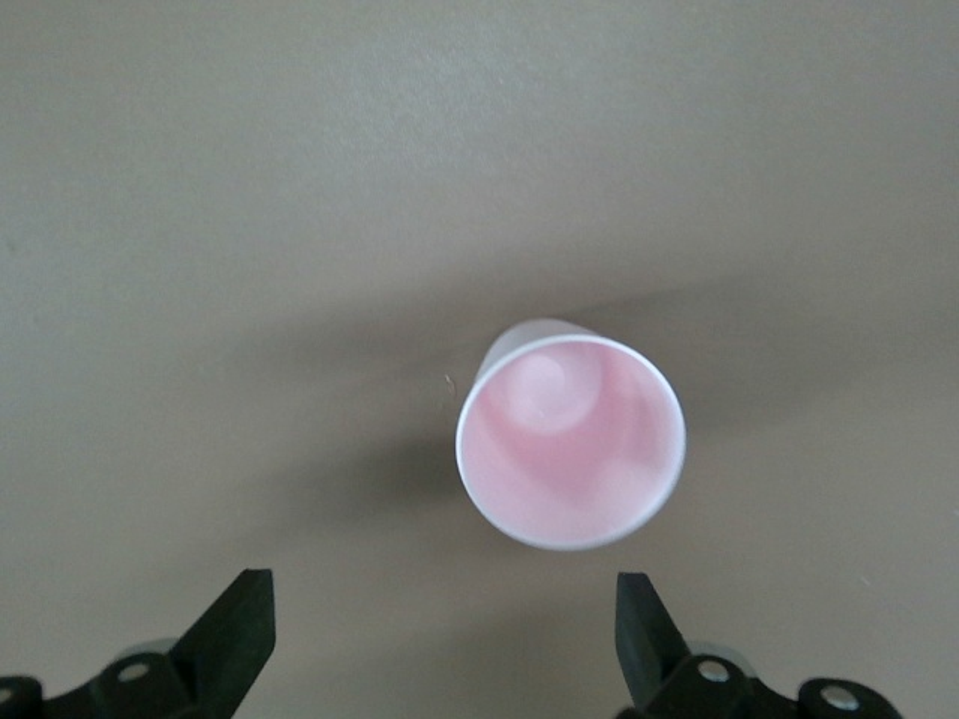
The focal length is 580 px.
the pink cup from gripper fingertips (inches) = 5
